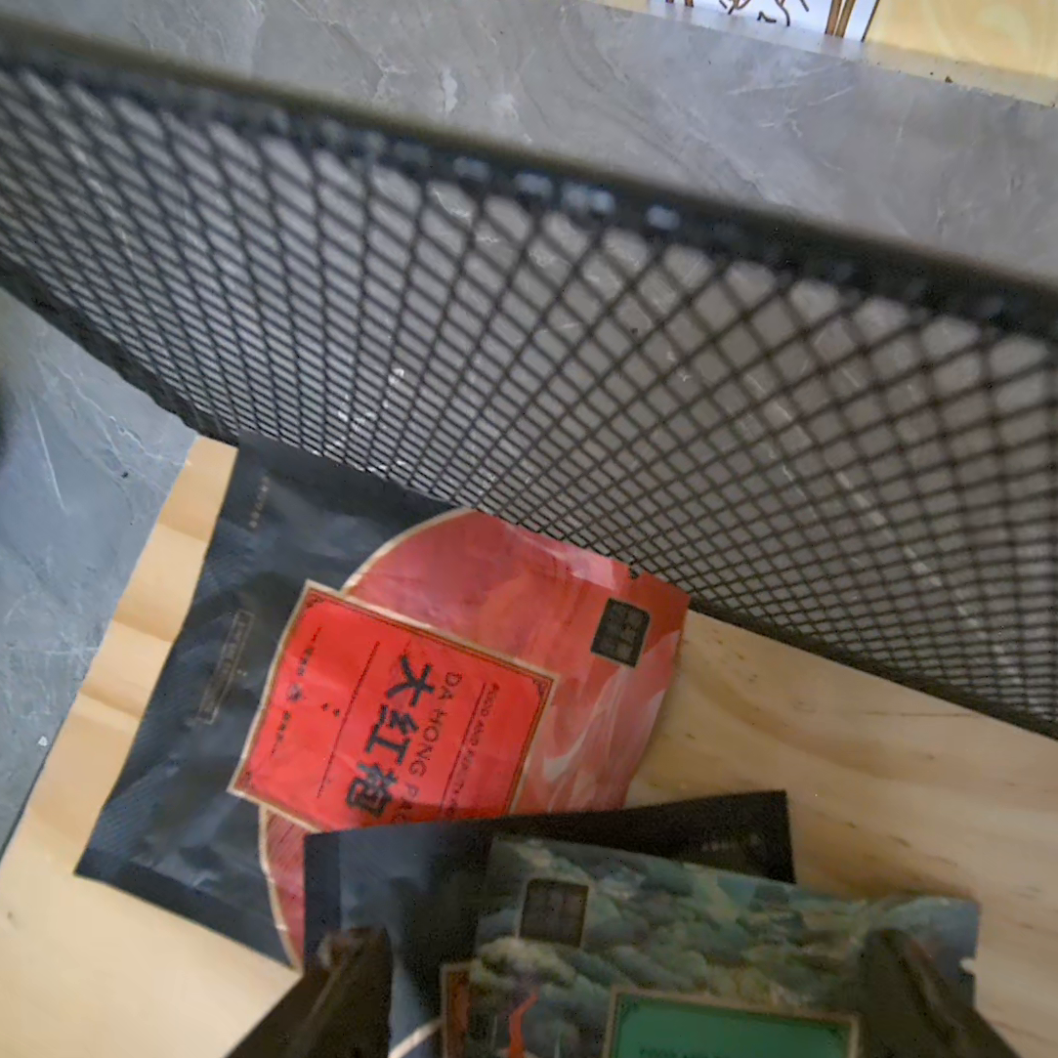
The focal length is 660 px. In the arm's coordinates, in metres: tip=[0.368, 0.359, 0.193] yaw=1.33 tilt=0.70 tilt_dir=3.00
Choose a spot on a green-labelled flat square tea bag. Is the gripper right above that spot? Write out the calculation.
Green-labelled flat square tea bag: at (728, 1024)
Spot straight below the gripper: (617, 962)
Offset right in the image ≈ 0.016 m
Offset up in the image ≈ -0.007 m
Image right, in the arm's axes = (cos(yaw), sin(yaw)) = (cos(1.33), sin(1.33)) = (0.238, 0.971)
Image up, in the arm's axes = (-sin(yaw), cos(yaw)) = (-0.971, 0.238)
Move = offset right × image right + offset up × image up = 0.016 × (0.238, 0.971) + (-0.007) × (-0.971, 0.238) = (0.011, 0.014) m
Target = tip + move = (0.368, 0.359) + (0.011, 0.014) = (0.379, 0.373) m
Length of the move = √(0.011² + 0.014²) = 0.018 m
Lined up (within 0.02 m)? 0.018 < 0.02, so yes
